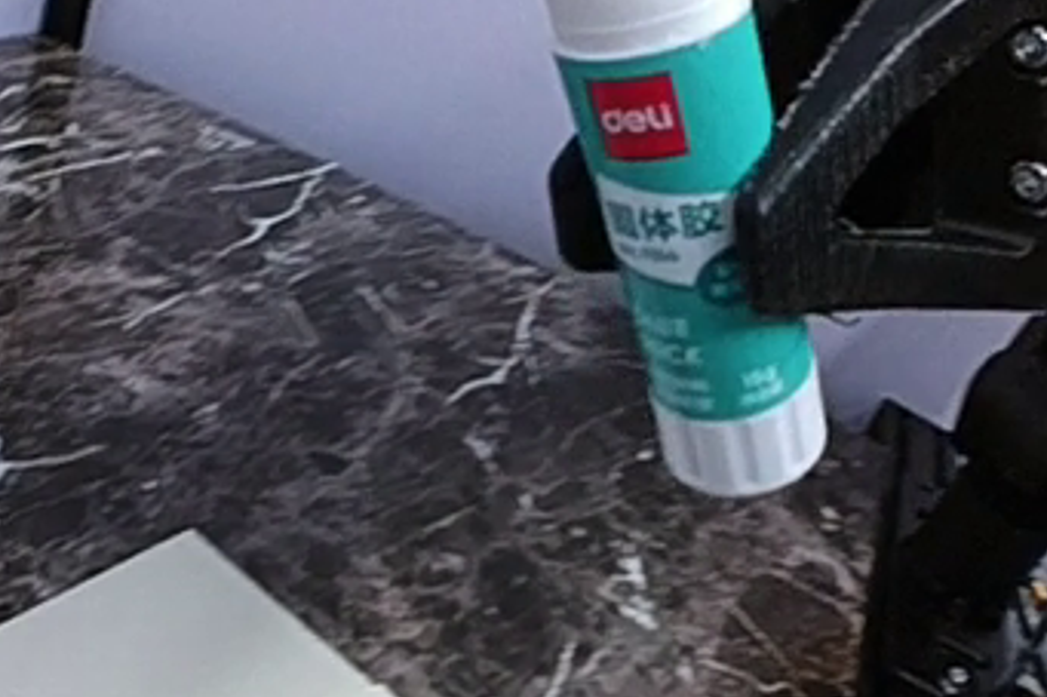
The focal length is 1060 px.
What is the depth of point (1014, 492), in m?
0.441
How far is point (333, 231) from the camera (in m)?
0.607
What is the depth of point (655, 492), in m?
0.501
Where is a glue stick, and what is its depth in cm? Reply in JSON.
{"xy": [658, 50], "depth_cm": 10.6}
